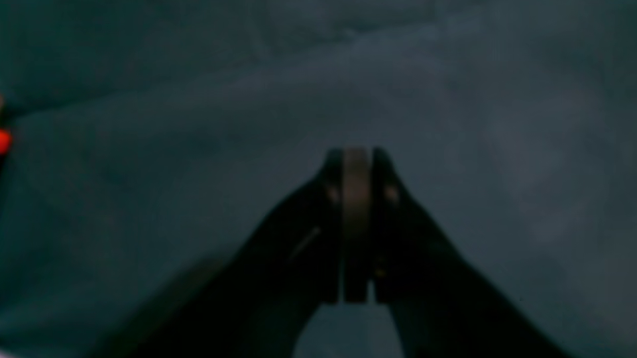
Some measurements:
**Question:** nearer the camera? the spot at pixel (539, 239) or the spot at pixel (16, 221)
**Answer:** The spot at pixel (539, 239)

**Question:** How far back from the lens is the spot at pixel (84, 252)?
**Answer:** 20.8 centimeters

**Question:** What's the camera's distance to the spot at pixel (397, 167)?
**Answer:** 15.7 centimeters

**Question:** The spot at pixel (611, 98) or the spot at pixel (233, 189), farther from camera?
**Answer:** The spot at pixel (233, 189)

